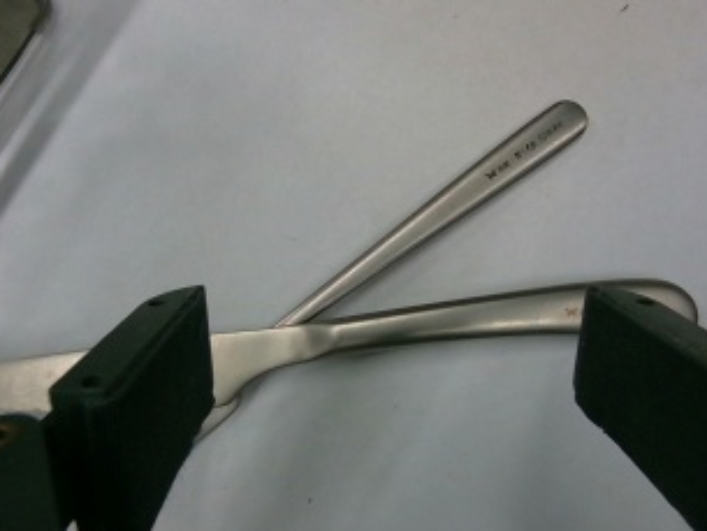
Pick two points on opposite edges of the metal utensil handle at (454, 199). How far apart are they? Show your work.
Real span ≈ 11.5 cm
Endpoints: (279, 325), (581, 110)
Span in pixels = √((581 - 279)² + (325 - 110)²) = 371 px
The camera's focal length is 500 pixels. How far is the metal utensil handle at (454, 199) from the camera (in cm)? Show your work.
Distance from the camera = focal length · real span / span in pixels = 500 · 11.5 / 371 = 15.5 cm
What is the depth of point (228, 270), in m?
0.155
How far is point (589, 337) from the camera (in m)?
0.079
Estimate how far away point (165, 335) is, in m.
0.074
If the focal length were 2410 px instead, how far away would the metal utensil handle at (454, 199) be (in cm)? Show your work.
Distance from the camera = focal length · real span / span in pixels = 2410 · 11.5 / 371 = 74.7 cm
